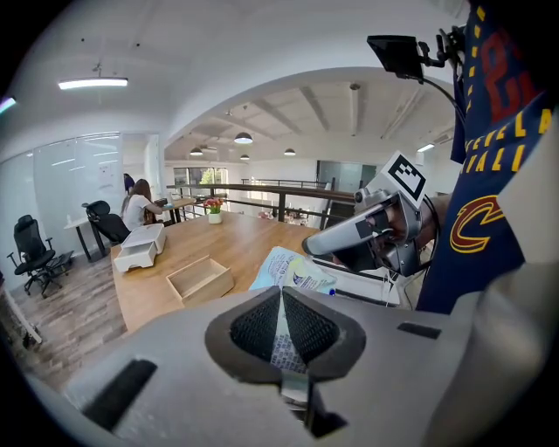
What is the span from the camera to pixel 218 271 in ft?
1.322

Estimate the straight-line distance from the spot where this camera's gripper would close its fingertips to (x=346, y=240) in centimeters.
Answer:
8.0

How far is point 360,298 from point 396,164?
142.4 centimetres

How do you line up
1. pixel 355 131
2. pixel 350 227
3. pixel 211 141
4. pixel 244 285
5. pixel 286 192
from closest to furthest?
pixel 350 227 → pixel 244 285 → pixel 286 192 → pixel 355 131 → pixel 211 141

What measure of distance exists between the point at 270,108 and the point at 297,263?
5409mm

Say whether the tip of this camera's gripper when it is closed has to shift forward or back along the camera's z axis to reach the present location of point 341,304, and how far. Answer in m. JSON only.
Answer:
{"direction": "back", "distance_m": 0.036}

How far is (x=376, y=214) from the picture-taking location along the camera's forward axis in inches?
5.34

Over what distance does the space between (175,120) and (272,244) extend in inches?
140.66

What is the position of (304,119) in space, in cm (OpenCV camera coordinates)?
(102.8, -430.6, 462.0)

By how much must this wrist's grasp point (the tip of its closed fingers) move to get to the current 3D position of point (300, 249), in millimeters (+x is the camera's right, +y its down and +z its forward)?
(93, 80, 530)

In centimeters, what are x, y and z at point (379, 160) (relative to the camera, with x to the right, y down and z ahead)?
(443.2, -277.2, 471.9)

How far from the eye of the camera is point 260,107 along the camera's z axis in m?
3.468

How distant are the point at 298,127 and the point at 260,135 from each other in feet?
6.185

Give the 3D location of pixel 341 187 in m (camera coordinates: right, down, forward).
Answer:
(3.056, -1.731, 6.017)

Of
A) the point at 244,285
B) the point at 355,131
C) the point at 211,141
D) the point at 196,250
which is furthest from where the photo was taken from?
the point at 211,141

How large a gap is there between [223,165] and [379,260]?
25.348ft

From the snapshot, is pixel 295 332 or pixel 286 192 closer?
pixel 295 332

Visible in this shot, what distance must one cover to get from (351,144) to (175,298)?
6910 millimetres

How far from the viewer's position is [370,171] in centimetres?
526.6

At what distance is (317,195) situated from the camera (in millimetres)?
1168

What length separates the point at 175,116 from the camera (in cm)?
204.1

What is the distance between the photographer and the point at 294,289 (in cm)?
10.1

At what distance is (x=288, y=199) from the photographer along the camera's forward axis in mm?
5397

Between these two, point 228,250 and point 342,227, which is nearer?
point 342,227

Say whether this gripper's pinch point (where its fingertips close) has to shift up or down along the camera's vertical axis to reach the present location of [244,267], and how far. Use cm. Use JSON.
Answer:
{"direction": "down", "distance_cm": 12.5}

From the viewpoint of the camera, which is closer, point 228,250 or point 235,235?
point 228,250

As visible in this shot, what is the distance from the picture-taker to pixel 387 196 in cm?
13.7
